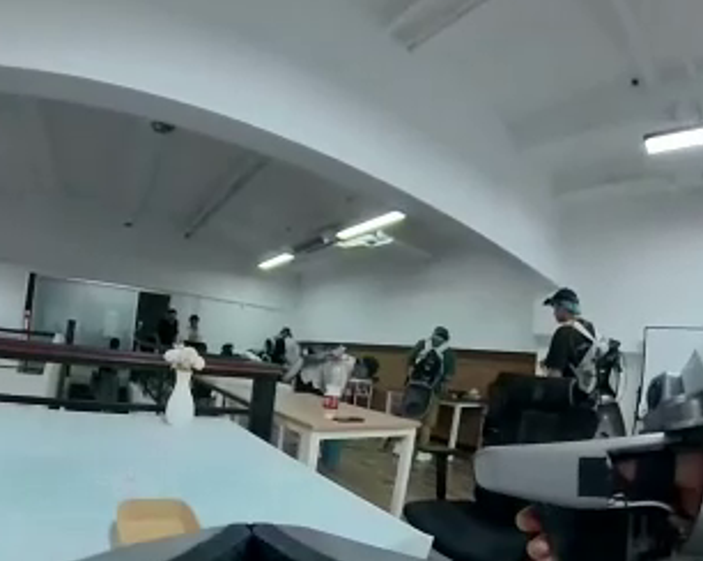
The white vase at (180, 389) has a depth from the camera of 3.5 ft.
Measured in 3D, the distance from the white vase at (180, 389) to the spot at pixel (492, 109) is 12.0 ft.
In the comparison between the spot at pixel (492, 109) and the container at (155, 518), the closer to the camera is the container at (155, 518).
From the camera's viewpoint, the closer of the spot at pixel (414, 134) and the spot at pixel (295, 35) is the spot at pixel (295, 35).
Between the spot at pixel (143, 139) and the spot at pixel (522, 465), the nearer to the camera turns out to be the spot at pixel (522, 465).
From where the picture was taken, the spot at pixel (279, 233) is about 21.1 ft away.
The distance from the camera to the spot at pixel (458, 380) comes out to 16.0 ft.
